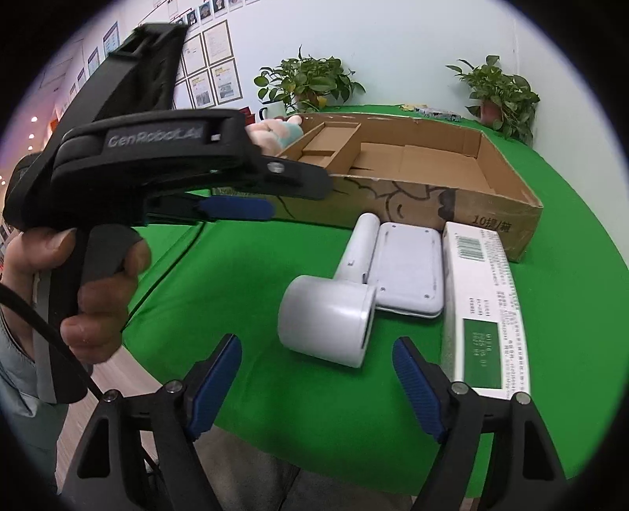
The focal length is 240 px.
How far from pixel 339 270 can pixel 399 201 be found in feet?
0.350

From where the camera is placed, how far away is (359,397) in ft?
0.512

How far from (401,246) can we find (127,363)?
1.327 m

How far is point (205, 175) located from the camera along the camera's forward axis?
0.093 meters

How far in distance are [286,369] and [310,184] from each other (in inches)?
5.39

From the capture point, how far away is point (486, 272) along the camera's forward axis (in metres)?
0.172

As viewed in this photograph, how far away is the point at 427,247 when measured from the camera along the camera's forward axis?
218mm

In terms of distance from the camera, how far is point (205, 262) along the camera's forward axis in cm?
27.7

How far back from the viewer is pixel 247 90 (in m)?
1.230

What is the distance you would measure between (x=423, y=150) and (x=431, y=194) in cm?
33.1

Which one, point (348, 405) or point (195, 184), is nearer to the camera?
point (195, 184)

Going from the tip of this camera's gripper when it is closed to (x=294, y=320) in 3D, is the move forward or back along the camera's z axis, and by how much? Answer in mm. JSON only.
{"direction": "forward", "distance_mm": 28}

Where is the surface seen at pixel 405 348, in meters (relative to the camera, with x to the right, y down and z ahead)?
(0.041, 0.036, 0.102)

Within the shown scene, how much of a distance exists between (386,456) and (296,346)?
0.103 m

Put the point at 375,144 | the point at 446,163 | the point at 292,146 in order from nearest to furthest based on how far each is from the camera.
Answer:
the point at 292,146 → the point at 446,163 → the point at 375,144

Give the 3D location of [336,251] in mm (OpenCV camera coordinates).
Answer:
(22, -22, 263)

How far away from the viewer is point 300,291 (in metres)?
0.162

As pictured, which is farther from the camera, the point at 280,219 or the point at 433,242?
the point at 280,219

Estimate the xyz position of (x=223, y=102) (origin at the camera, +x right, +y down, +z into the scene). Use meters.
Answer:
(-0.676, -1.225, 1.331)

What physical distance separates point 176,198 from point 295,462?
0.201 metres

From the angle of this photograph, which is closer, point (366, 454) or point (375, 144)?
point (366, 454)

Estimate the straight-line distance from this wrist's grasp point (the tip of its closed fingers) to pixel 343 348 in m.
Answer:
0.027

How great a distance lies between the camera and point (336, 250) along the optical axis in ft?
0.863

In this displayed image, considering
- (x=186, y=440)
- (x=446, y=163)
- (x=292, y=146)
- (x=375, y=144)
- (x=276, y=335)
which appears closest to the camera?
(x=186, y=440)

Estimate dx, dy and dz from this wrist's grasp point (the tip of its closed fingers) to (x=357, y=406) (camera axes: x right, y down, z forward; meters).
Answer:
(0.028, 0.060, 0.022)

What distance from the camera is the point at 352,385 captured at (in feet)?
0.535

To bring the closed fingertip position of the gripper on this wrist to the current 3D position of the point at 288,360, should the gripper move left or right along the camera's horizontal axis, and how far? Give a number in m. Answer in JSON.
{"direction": "left", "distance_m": 0.023}
